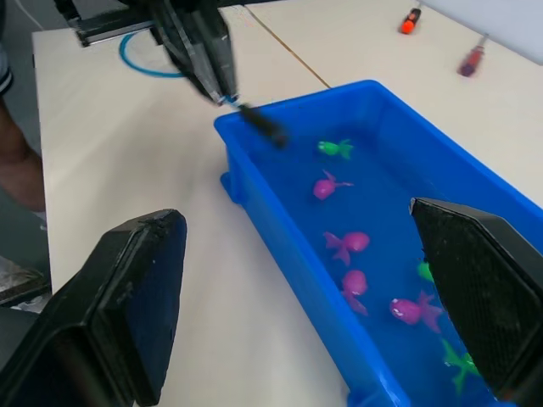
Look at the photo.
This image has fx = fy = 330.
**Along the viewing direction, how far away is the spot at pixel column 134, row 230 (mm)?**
Roughly 76 mm.

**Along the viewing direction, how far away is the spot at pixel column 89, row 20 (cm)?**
Roughly 19.8 cm.

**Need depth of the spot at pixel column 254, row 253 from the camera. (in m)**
Roughly 0.302 m.

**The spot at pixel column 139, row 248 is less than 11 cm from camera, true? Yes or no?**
Yes.

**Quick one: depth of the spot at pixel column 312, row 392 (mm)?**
Roughly 234 mm.

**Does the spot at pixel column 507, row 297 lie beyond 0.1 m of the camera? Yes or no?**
No.

